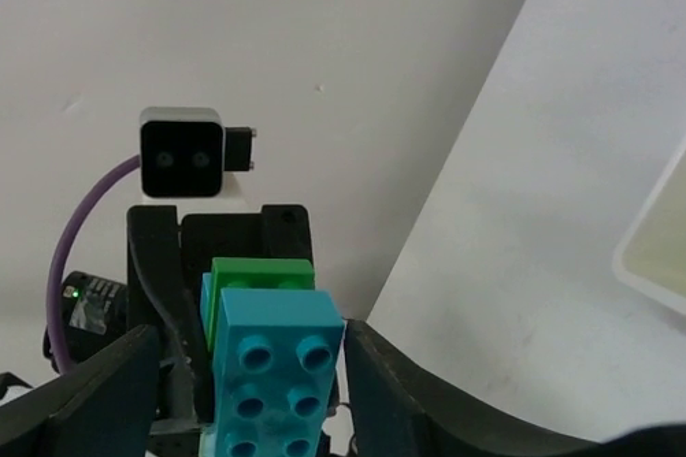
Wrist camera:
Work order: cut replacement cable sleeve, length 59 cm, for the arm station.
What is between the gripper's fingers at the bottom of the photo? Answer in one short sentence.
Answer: A teal toy brick with round studs is between the fingers.
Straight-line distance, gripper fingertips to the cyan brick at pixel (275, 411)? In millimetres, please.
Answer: 24 millimetres
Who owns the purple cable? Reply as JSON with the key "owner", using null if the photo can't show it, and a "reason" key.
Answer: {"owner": null, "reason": "The photo does not show who owns the cable."}
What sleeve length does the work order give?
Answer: 59 cm
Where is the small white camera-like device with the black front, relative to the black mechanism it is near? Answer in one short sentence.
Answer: The device is just above the black mechanism.
